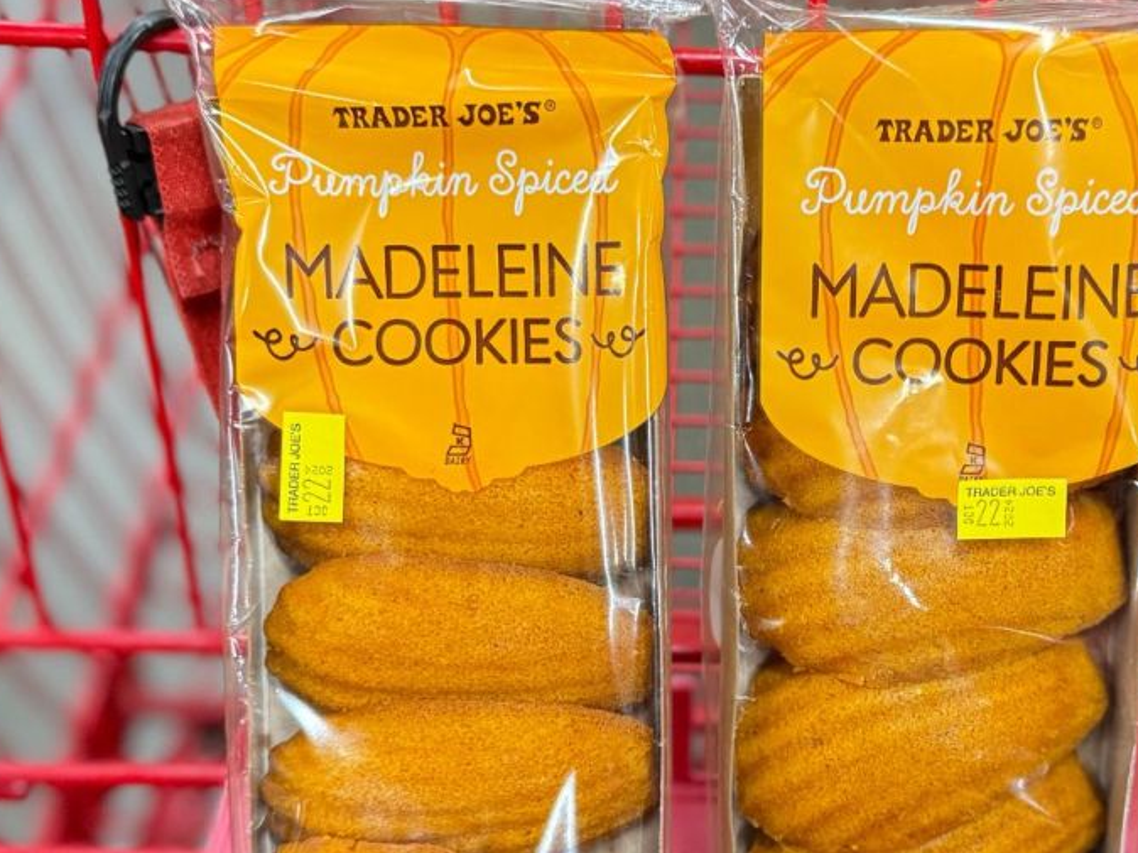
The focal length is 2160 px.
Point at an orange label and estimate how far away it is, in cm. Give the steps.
Location: (448, 237)
Endpoints: (252, 27), (630, 429)
Span in pixels = sqrt((630 - 252)^2 + (429 - 27)^2) = 552 px
Real span ≈ 10.7 cm
Distance = focal length * real span / span in pixels = 2160 * 10.7 / 552 = 41.9 cm
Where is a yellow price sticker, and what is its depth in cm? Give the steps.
Location: (311, 468)
Endpoints: (309, 521), (311, 414)
Span in pixels = sqrt((311 - 309)^2 + (521 - 414)^2) = 107 px
Real span ≈ 2.1 cm
Distance = focal length * real span / span in pixels = 2160 * 2.1 / 107 = 42.4 cm
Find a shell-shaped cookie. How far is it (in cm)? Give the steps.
Location: (465, 776)
Endpoints: (262, 782), (654, 772)
Span in pixels = sqrt((654 - 262)^2 + (782 - 772)^2) = 392 px
Real span ≈ 7.9 cm
Distance = focal length * real span / span in pixels = 2160 * 7.9 / 392 = 43.5 cm
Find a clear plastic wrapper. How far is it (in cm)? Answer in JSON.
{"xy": [439, 502], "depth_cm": 42.8}
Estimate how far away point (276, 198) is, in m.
0.414
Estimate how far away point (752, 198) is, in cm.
42.6
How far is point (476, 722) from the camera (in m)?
0.434
